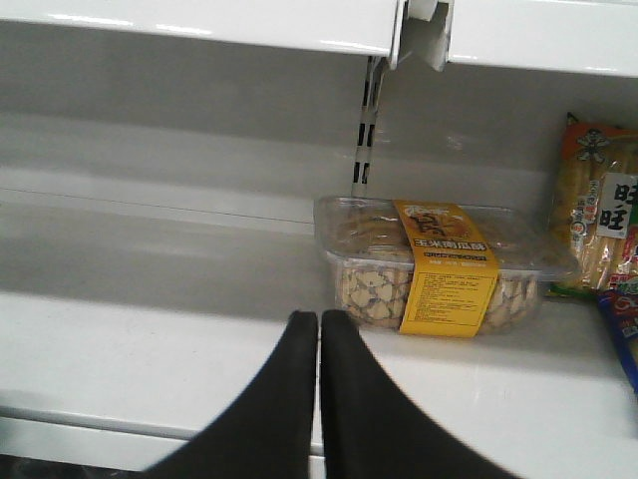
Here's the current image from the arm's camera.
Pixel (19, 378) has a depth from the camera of 39.0 cm.
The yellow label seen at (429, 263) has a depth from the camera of 42.6 cm.
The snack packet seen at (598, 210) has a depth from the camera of 54.4 cm.
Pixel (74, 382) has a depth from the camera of 39.1 cm.
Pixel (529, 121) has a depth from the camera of 58.2 cm.
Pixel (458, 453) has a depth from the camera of 6.4 cm.
